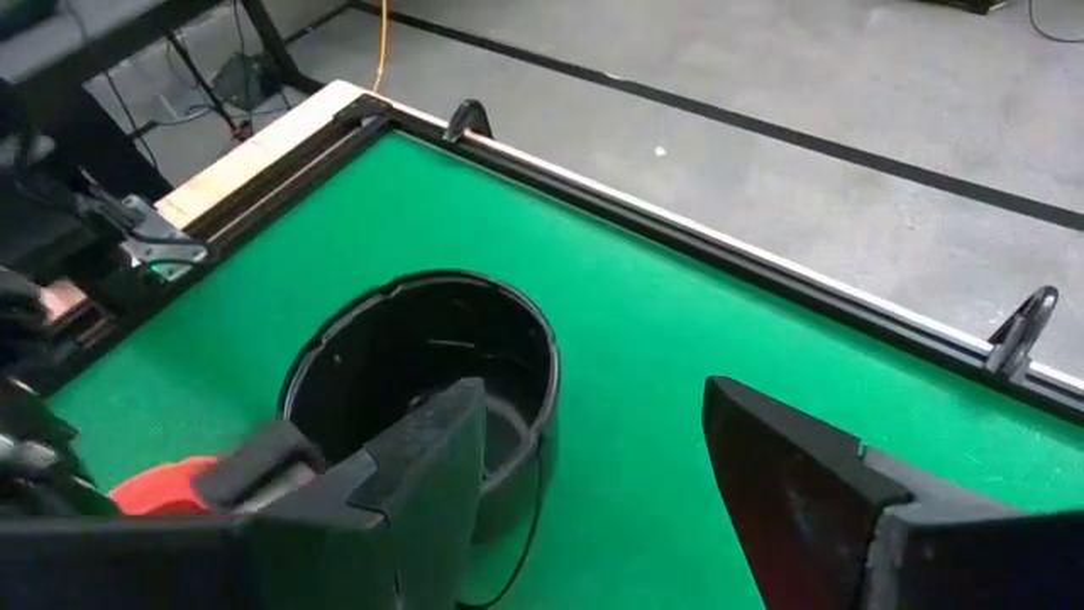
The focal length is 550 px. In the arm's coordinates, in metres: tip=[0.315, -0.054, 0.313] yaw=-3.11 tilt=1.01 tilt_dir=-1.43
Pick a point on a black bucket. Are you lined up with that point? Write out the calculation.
Black bucket: at (437, 329)
Going straight down, the gripper lands: below the picture
Offset right in the picture: about -0.139 m
Offset up in the picture: about 0.190 m
Picture right, in the arm's axes = (cos(yaw), sin(yaw)) = (cos(-3.11), sin(-3.11)) = (-1.000, -0.032)
Picture up, in the arm's axes = (-sin(yaw), cos(yaw)) = (0.032, -1.000)
Move = offset right * picture right + offset up * picture up = -0.139 * (-1.000, -0.032) + 0.190 * (0.032, -1.000) = (0.145, -0.186) m
Target = tip + move = (0.315, -0.054) + (0.145, -0.186) = (0.460, -0.240) m
Length of the move = sqrt(0.145^2 + (-0.186)^2) = 0.236 m
Lined up (within 0.02 m)? 0.236 >= 0.02, so no
